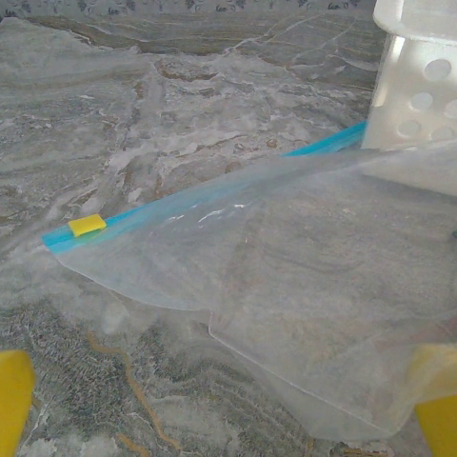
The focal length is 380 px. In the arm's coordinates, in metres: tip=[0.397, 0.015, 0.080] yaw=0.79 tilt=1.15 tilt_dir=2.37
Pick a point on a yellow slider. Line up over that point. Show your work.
Yellow slider: pixel (87, 225)
Where the gripper would land: (220, 428)
Error right in the image ~ -0.072 m
Error up in the image ~ 0.099 m
Image right, in the arm's axes = (cos(yaw), sin(yaw)) = (cos(0.79), sin(0.79)) = (0.704, 0.710)
Image up, in the arm's axes = (-sin(yaw), cos(yaw)) = (-0.710, 0.704)
Move = error right * image right + error up * image up = -0.072 * (0.704, 0.710) + 0.099 * (-0.710, 0.704) = (-0.121, 0.019) m
New position = tip + move = (0.397, 0.015) + (-0.121, 0.019) = (0.276, 0.034) m
Length of the move = sqrt((-0.121)**2 + 0.019**2) = 0.122 m
Already lined up (within 0.02 m)? 0.122 >= 0.02, so no
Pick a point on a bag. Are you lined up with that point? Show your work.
Bag: pixel (311, 286)
Where the gripper would land: (220, 428)
Error right in the image ~ 0.043 m
Error up in the image ~ 0.059 m
Image right, in the arm's axes = (cos(yaw), sin(yaw)) = (cos(0.79), sin(0.79)) = (0.704, 0.710)
Image up, in the arm's axes = (-sin(yaw), cos(yaw)) = (-0.710, 0.704)
Move = error right * image right + error up * image up = 0.043 * (0.704, 0.710) + 0.059 * (-0.710, 0.704) = (-0.012, 0.072) m
New position = tip + move = (0.397, 0.015) + (-0.012, 0.072) = (0.385, 0.087) m
Length of the move = sqrt((-0.012)**2 + 0.072**2) = 0.073 m
Lined up (within 0.02 m)? 0.073 >= 0.02, so no
